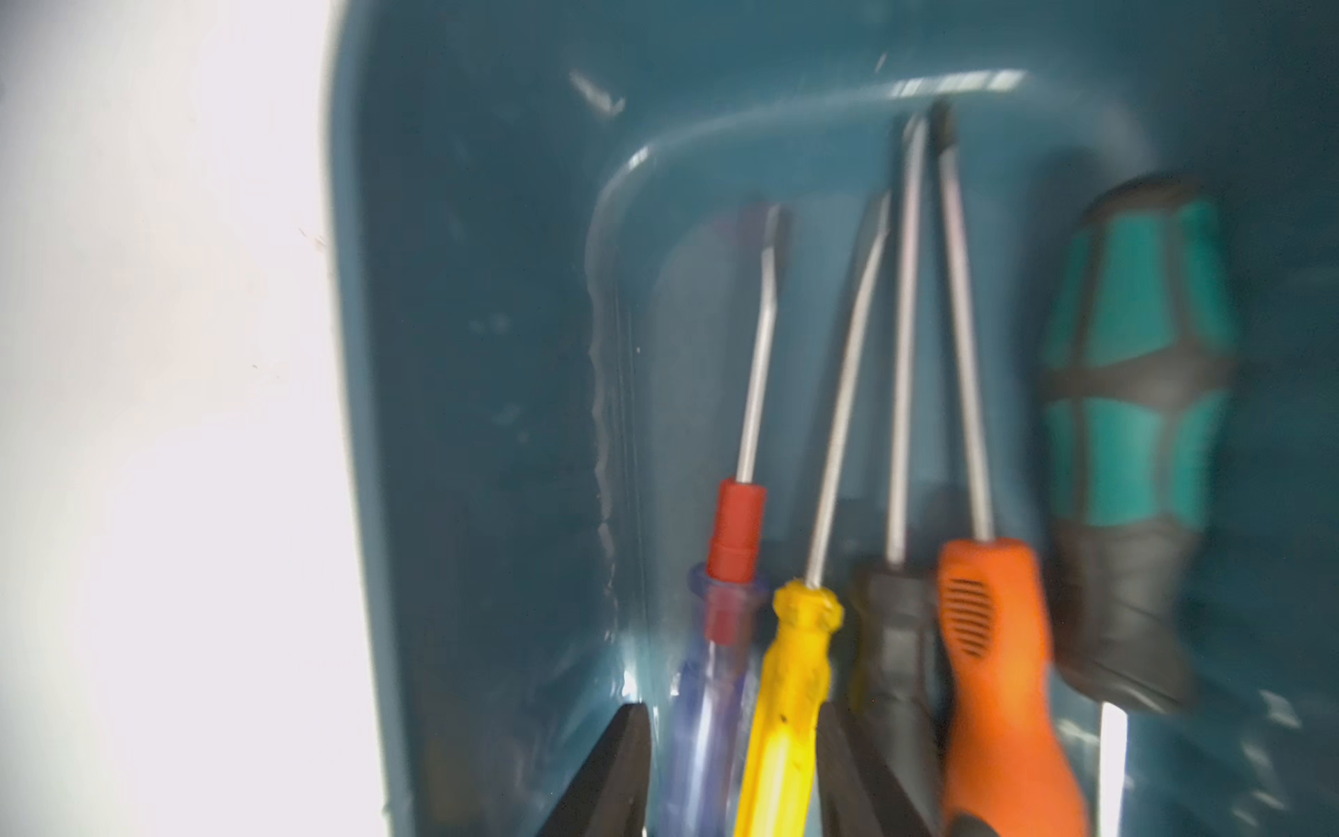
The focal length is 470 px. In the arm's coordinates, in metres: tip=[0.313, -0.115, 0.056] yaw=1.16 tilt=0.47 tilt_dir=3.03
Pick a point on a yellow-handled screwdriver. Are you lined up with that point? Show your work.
Yellow-handled screwdriver: at (793, 695)
Where the gripper would land: (723, 641)
Error right in the picture ≈ 0.018 m
Error up in the picture ≈ -0.009 m
Picture right, in the arm's axes = (cos(yaw), sin(yaw)) = (cos(1.16), sin(1.16)) = (0.399, 0.917)
Picture up, in the arm's axes = (-sin(yaw), cos(yaw)) = (-0.917, 0.399)
Move = error right * picture right + error up * picture up = 0.018 * (0.399, 0.917) + (-0.009) * (-0.917, 0.399) = (0.015, 0.013) m
Goal = tip + move = (0.313, -0.115) + (0.015, 0.013) = (0.328, -0.102) m
Distance to move = sqrt(0.015^2 + 0.013^2) = 0.01985 m
Lined up (within 0.02 m)? 0.01985 < 0.02, so yes
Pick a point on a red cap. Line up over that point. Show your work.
Red cap: at (730, 535)
Where the gripper would land: (723, 641)
Error right in the picture ≈ 0.003 m
Error up in the picture ≈ 0.029 m
Picture right, in the arm's axes = (cos(yaw), sin(yaw)) = (cos(1.16), sin(1.16)) = (0.399, 0.917)
Picture up, in the arm's axes = (-sin(yaw), cos(yaw)) = (-0.917, 0.399)
Move = error right * picture right + error up * picture up = 0.003 * (0.399, 0.917) + 0.029 * (-0.917, 0.399) = (-0.025, 0.014) m
Goal = tip + move = (0.313, -0.115) + (-0.025, 0.014) = (0.288, -0.101) m
Distance to move = sqrt((-0.025)^2 + 0.014^2) = 0.029 m
Lined up before the move (within 0.02 m)? 0.029 >= 0.02, so no
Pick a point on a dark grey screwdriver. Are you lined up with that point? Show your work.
Dark grey screwdriver: at (894, 636)
Where the gripper would land: (723, 641)
Error right in the picture ≈ 0.041 m
Error up in the picture ≈ 0.008 m
Picture right, in the arm's axes = (cos(yaw), sin(yaw)) = (cos(1.16), sin(1.16)) = (0.399, 0.917)
Picture up, in the arm's axes = (-sin(yaw), cos(yaw)) = (-0.917, 0.399)
Move = error right * picture right + error up * picture up = 0.041 * (0.399, 0.917) + 0.008 * (-0.917, 0.399) = (0.009, 0.041) m
Goal = tip + move = (0.313, -0.115) + (0.009, 0.041) = (0.322, -0.074) m
Distance to move = sqrt(0.009^2 + 0.041^2) = 0.042 m
Lined up (within 0.02 m)? 0.042 >= 0.02, so no
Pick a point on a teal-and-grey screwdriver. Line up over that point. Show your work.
Teal-and-grey screwdriver: at (1138, 406)
Where the gripper would land: (723, 641)
Error right in the picture ≈ 0.083 m
Error up in the picture ≈ 0.058 m
Picture right, in the arm's axes = (cos(yaw), sin(yaw)) = (cos(1.16), sin(1.16)) = (0.399, 0.917)
Picture up, in the arm's axes = (-sin(yaw), cos(yaw)) = (-0.917, 0.399)
Move = error right * picture right + error up * picture up = 0.083 * (0.399, 0.917) + 0.058 * (-0.917, 0.399) = (-0.020, 0.099) m
Goal = tip + move = (0.313, -0.115) + (-0.020, 0.099) = (0.293, -0.016) m
Distance to move = sqrt((-0.020)^2 + 0.099^2) = 0.101 m
Lined up before the move (within 0.02 m)? 0.101 >= 0.02, so no
